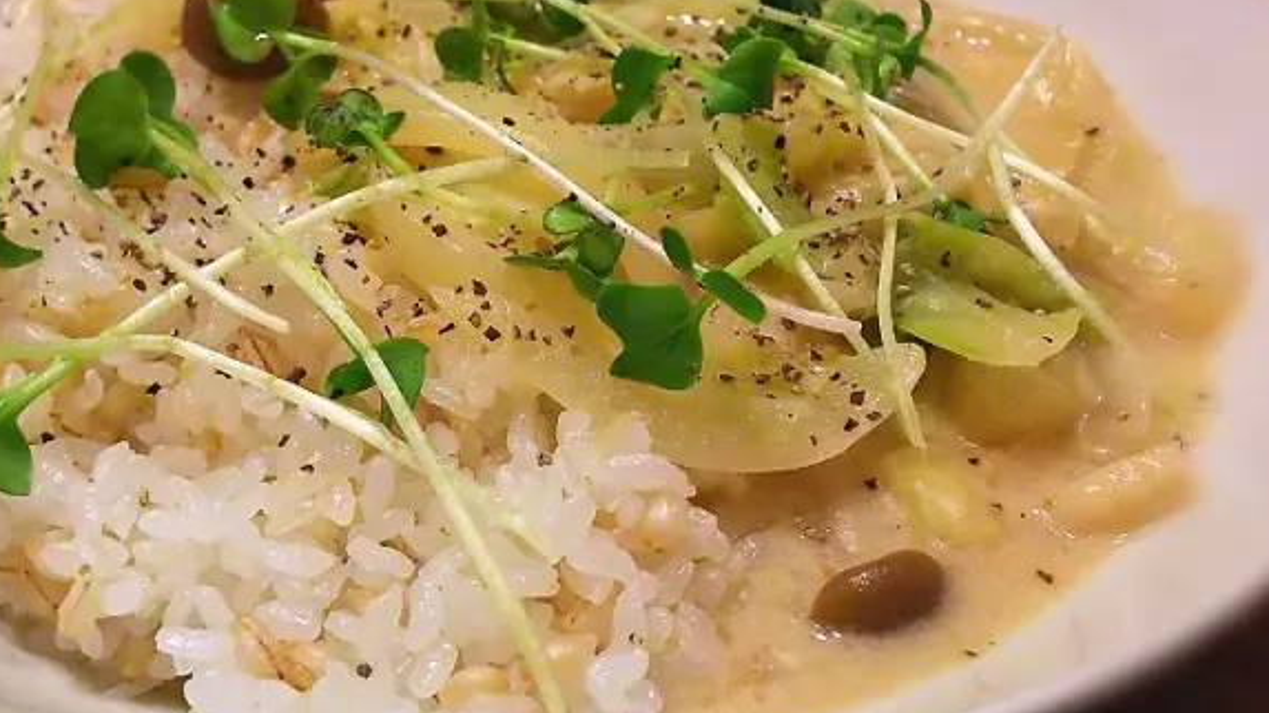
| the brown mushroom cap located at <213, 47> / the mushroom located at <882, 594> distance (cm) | 11.1 |
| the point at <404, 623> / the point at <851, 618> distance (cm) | 4.7 |
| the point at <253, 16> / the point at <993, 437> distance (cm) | 10.3 |
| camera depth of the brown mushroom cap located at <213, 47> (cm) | 29.2 |
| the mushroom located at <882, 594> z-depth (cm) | 23.9 |
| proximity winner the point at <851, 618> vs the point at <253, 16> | point at <851, 618> |
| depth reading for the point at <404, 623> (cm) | 23.3 |
